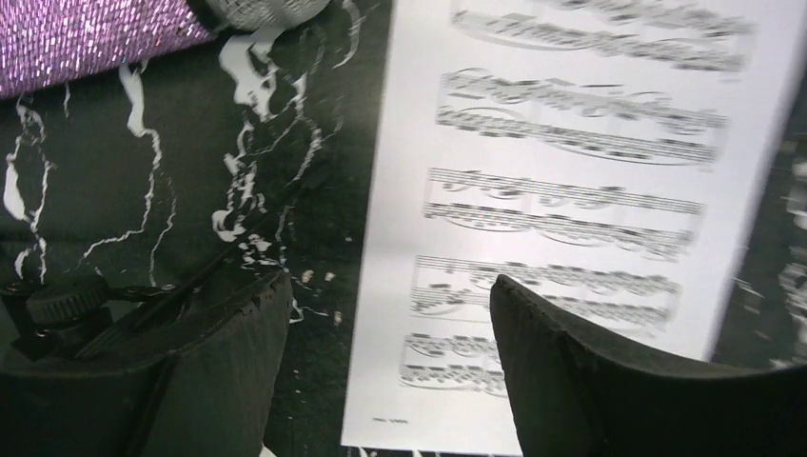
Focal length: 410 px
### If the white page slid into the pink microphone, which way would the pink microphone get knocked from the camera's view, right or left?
Left

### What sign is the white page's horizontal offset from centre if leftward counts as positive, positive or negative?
Negative

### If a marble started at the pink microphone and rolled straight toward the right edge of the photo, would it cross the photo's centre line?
Yes

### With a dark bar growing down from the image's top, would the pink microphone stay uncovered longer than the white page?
No

